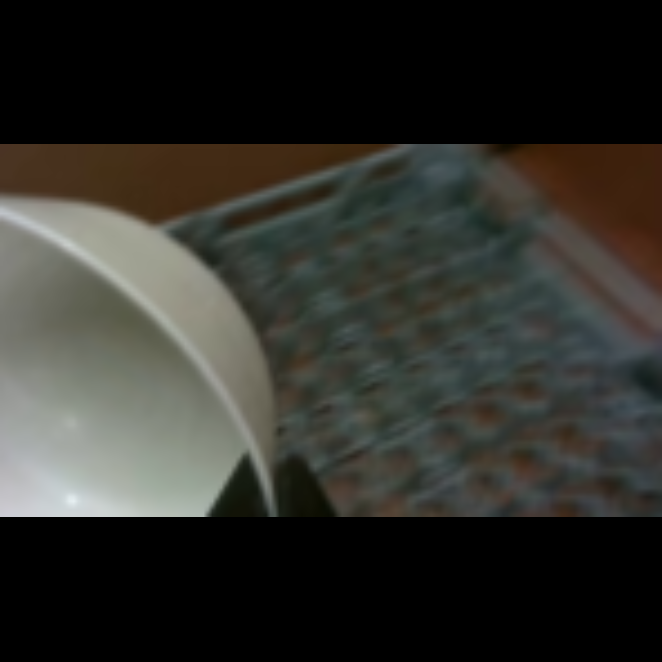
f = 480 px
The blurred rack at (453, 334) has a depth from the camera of 527mm.
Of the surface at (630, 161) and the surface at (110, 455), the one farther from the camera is the surface at (630, 161).
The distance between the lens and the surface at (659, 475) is 444mm.
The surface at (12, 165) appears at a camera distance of 416mm.
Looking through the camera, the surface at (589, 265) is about 508mm away.
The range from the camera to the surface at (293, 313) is 525mm.
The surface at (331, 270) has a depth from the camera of 560mm.
